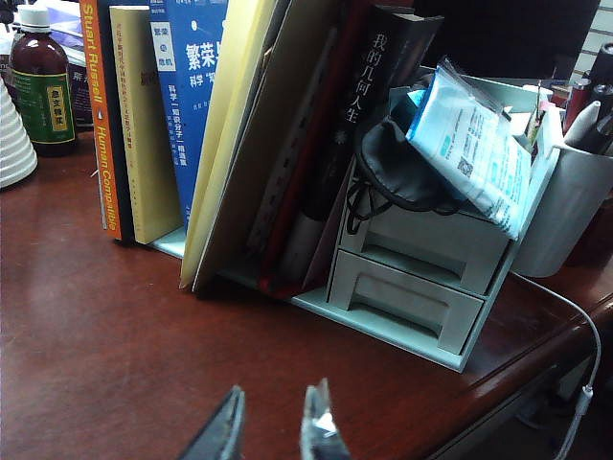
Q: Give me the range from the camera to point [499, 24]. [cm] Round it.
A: 77 cm
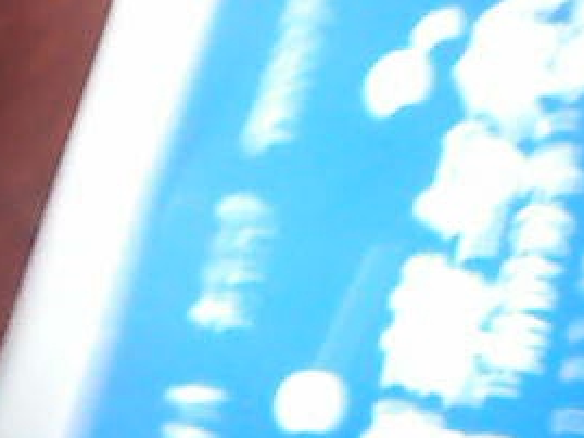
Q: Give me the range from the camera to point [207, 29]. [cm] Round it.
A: 12 cm
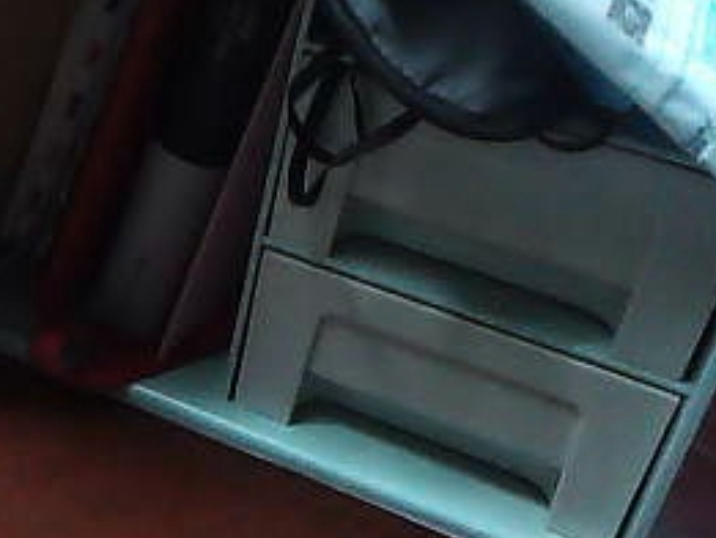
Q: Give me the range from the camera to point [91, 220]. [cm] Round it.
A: 37 cm
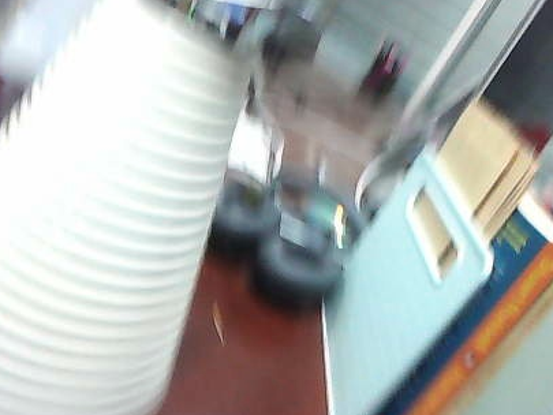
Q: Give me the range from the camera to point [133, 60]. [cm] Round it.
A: 29 cm
